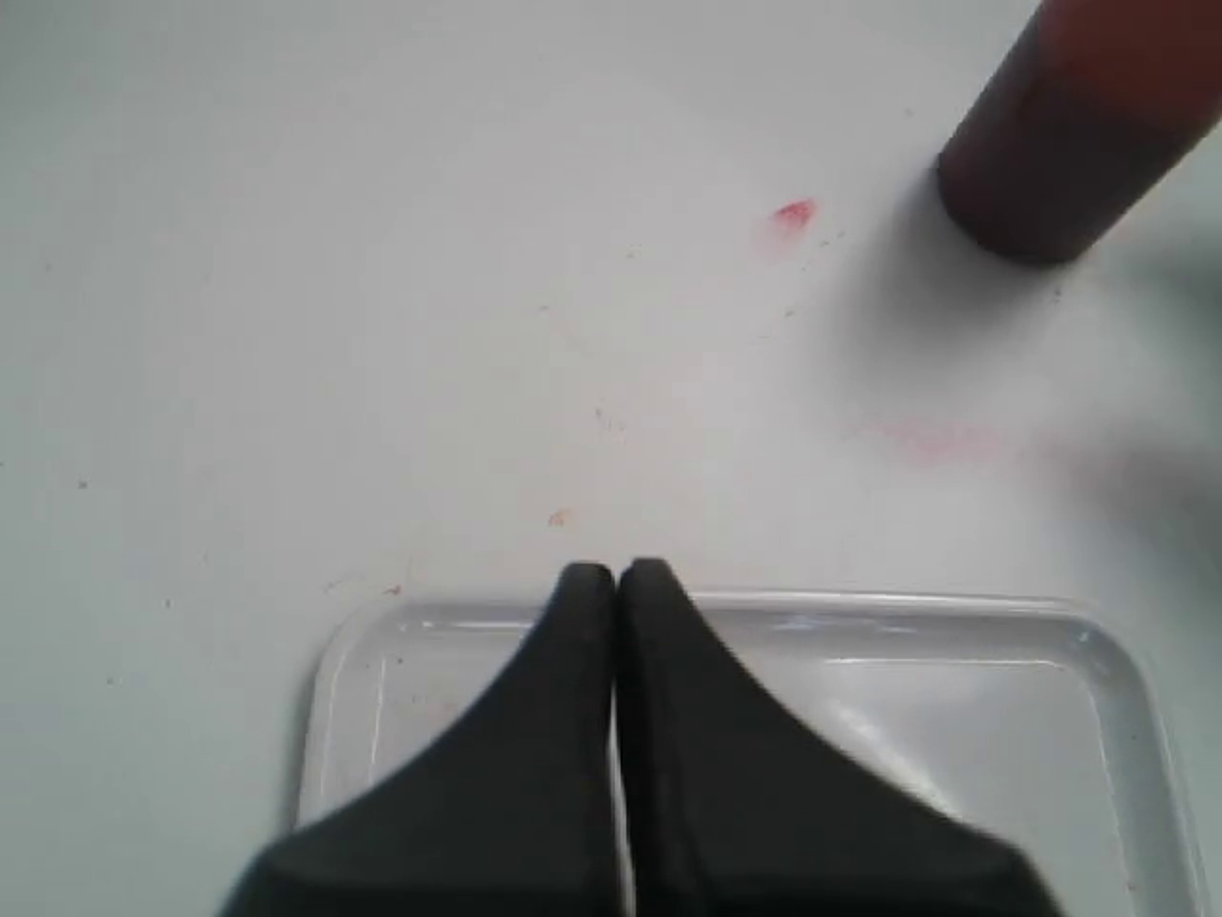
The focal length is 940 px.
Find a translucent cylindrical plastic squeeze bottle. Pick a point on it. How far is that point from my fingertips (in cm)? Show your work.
Where the fingertips would meet: pixel (620, 666), depth ~ 12.0 cm
Translucent cylindrical plastic squeeze bottle: pixel (1070, 136), depth ~ 31.3 cm
Forward = object depth - fingertip depth = 31.3 - 12.0 = 19.3 cm
Right of the fingertips ~ 15.1 cm
Down from the fingertips ~ -12.4 cm
Total distance = sqrt(forward**2 + right**2 + down**2) = sqrt(19.3**2 + 15.1**2 + (-12.4)**2) = 27.5 cm
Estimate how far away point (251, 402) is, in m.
0.317
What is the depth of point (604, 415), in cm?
32.9
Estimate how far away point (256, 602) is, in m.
0.291
